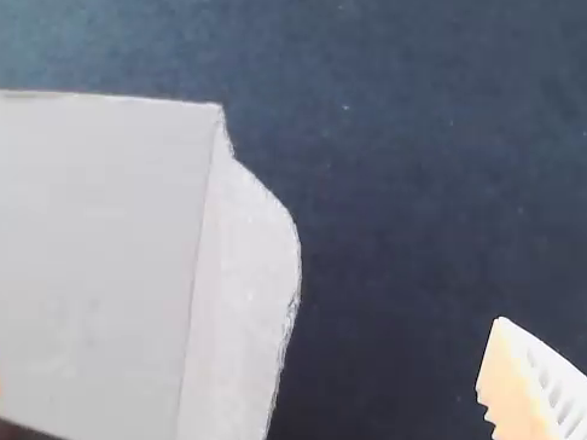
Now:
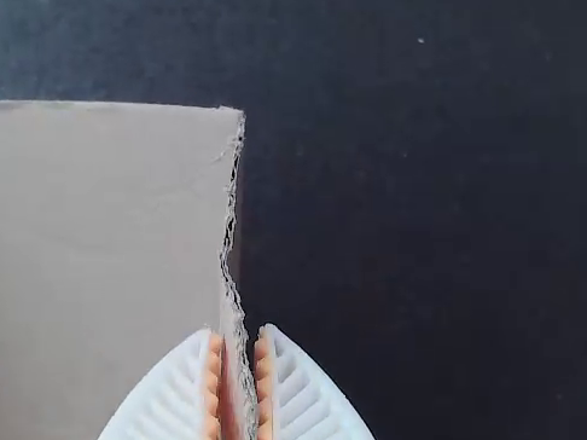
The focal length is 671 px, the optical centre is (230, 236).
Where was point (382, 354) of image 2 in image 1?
[301, 356]
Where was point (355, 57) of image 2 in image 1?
[291, 119]
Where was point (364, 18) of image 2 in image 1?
[301, 89]
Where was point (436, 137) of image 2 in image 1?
[354, 184]
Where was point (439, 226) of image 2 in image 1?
[352, 254]
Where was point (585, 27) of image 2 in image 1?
[489, 99]
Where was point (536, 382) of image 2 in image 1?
[437, 384]
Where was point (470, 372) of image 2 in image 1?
[378, 374]
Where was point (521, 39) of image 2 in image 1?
[432, 108]
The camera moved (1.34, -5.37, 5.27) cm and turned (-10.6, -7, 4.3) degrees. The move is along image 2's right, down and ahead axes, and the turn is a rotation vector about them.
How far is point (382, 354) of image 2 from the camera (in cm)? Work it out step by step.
Match in image 1: (301, 356)
Lens distortion: too large to triangulate
Estimated depth ≈ 26.8 cm
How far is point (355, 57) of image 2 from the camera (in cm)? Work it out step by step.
Match in image 1: (291, 119)
Lens distortion: too large to triangulate
Estimated depth ≈ 29.2 cm
